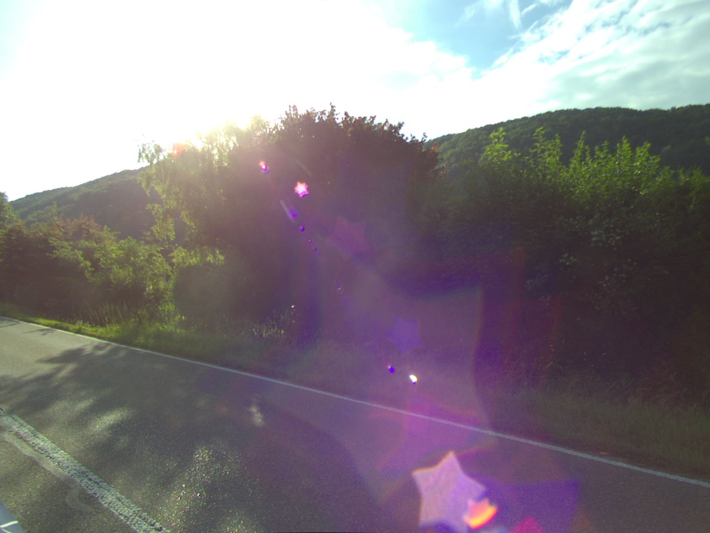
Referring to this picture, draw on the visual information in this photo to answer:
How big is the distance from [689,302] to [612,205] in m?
1.93

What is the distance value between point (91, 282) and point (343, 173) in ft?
42.1

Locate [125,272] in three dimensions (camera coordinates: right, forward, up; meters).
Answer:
(-11.05, 20.61, -0.28)

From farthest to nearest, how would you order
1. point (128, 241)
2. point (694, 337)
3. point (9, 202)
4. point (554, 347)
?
point (9, 202), point (128, 241), point (554, 347), point (694, 337)

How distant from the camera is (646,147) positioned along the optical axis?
757 cm

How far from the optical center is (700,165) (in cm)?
753

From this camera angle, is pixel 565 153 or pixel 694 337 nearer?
pixel 694 337

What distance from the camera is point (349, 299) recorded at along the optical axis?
11.5 meters

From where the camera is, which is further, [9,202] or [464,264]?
[9,202]

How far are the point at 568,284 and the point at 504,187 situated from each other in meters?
2.11

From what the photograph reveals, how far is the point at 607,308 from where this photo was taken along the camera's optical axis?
753 centimetres

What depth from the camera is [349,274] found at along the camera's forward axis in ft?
36.6

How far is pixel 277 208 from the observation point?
11089 millimetres

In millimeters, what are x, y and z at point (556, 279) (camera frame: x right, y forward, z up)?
(3675, 8404, -231)

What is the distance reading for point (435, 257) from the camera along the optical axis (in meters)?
10.6

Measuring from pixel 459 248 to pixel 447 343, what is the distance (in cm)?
232

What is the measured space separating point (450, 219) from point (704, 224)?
4.11 m

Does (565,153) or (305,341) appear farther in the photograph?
(305,341)

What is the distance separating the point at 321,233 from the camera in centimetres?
1153

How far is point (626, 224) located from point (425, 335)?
4.54 metres

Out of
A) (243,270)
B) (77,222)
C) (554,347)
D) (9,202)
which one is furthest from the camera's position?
(9,202)

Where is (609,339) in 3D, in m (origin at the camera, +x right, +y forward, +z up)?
(4.45, 8.14, -1.24)

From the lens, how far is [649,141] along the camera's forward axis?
8.58 metres
